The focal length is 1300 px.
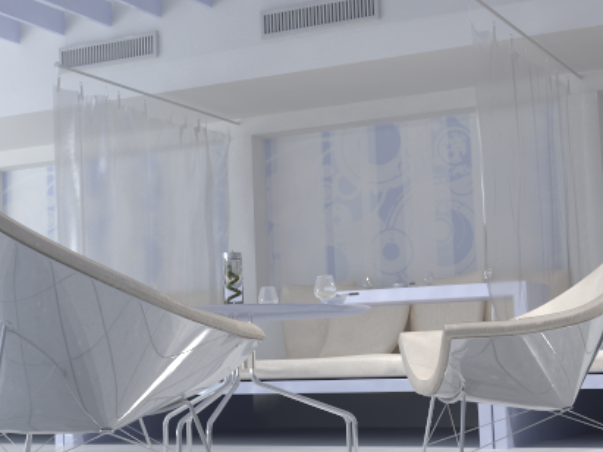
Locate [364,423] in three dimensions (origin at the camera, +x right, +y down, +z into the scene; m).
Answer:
(0.38, 1.20, 8.00)

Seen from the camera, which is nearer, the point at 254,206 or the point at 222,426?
the point at 222,426

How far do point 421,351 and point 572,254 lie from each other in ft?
9.21

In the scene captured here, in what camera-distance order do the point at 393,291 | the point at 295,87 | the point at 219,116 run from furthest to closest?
the point at 219,116, the point at 295,87, the point at 393,291

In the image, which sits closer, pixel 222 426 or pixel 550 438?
pixel 550 438

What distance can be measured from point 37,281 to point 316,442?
356cm

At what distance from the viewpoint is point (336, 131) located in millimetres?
8467

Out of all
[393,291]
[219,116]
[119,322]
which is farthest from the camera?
[219,116]

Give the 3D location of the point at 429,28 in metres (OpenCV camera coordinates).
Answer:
(0.67, -1.04, 6.97)

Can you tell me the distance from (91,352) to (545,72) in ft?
14.2

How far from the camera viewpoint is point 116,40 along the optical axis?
779 centimetres

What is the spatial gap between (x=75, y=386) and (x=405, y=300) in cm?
373

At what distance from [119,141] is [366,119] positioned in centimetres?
170

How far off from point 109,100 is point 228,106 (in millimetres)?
1165

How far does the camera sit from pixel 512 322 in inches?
151

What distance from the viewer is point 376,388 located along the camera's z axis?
5826 millimetres

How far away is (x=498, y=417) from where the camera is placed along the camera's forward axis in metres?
5.60

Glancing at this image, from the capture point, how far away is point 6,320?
304 cm

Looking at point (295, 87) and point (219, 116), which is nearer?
point (295, 87)

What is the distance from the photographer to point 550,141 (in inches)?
272

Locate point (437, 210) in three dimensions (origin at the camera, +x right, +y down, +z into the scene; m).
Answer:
(0.83, -0.10, 8.14)

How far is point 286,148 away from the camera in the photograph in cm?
861

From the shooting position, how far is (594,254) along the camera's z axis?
7514 millimetres
